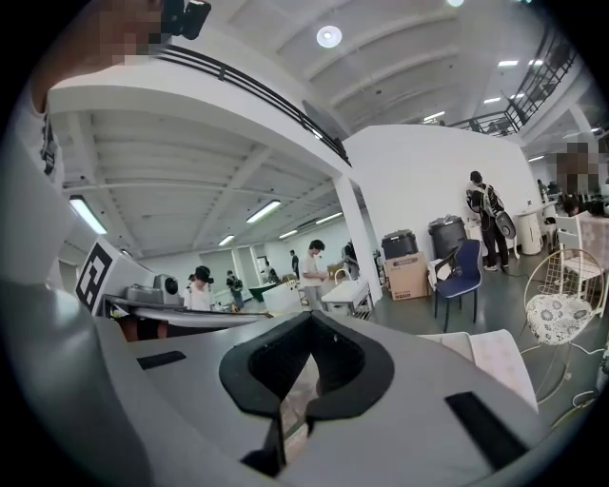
- the point at column 350, row 200 distance to camera: 2.29 meters
- the point at column 206, row 223 distance to camera: 2.89 meters
- the point at column 388, row 222-the point at column 182, row 172 closer to camera: the point at column 182, row 172
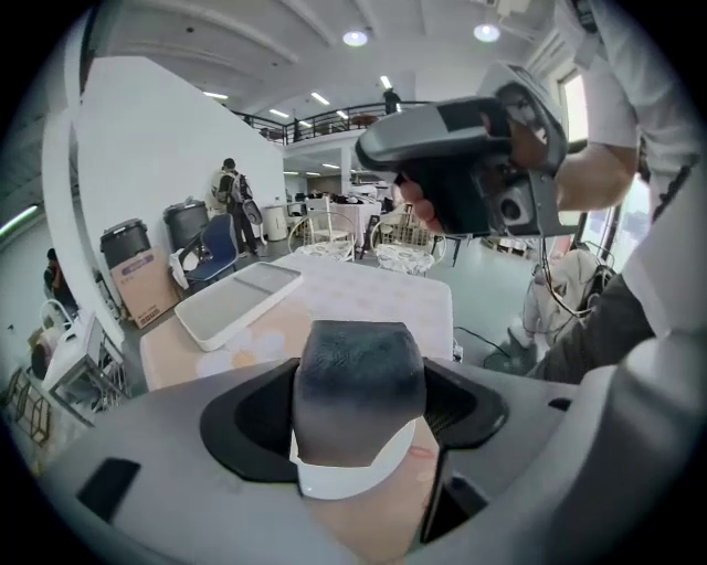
- the point at column 340, row 142 distance to camera: 3.93 meters
- the point at column 345, row 204 distance to camera: 1.87 meters
- the point at column 320, row 132-the point at column 390, row 281 closer to camera: the point at column 390, row 281
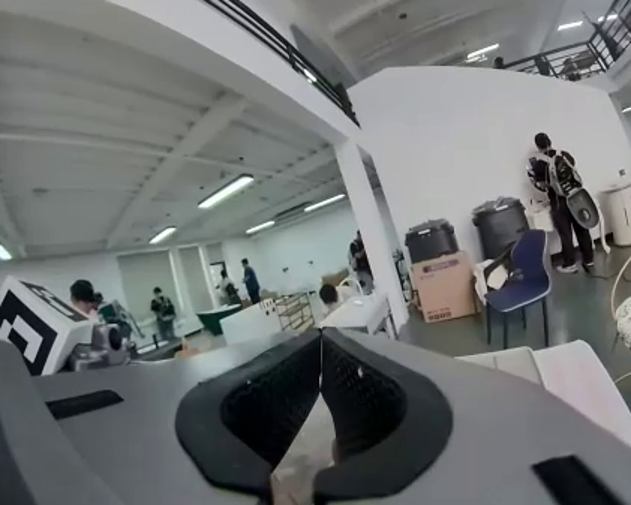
- the point at column 388, row 307 distance to camera: 2.25 meters
- the point at column 333, row 255 distance to camera: 5.71 meters
- the point at column 501, row 230-the point at column 210, row 24 closer to camera: the point at column 210, row 24
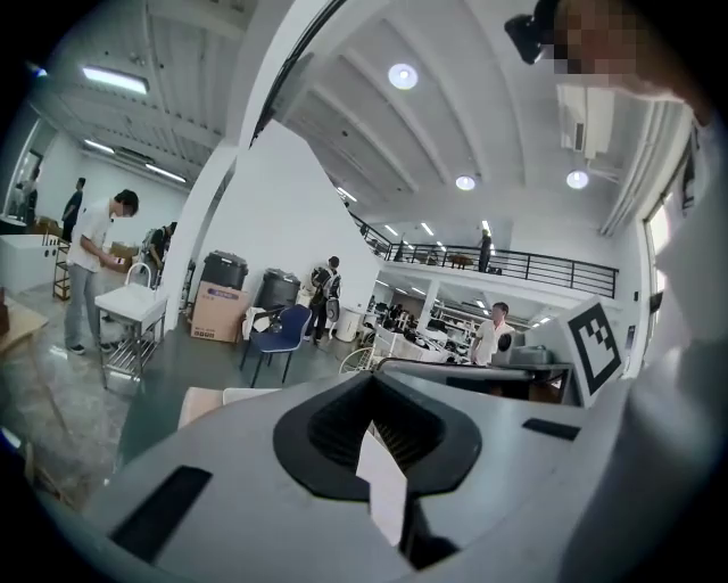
- the point at column 419, row 198 distance to camera: 5.96 meters
- the point at column 253, row 174 distance to camera: 2.15 meters
- the point at column 334, row 216-the point at column 440, row 216 closer to camera: the point at column 334, row 216
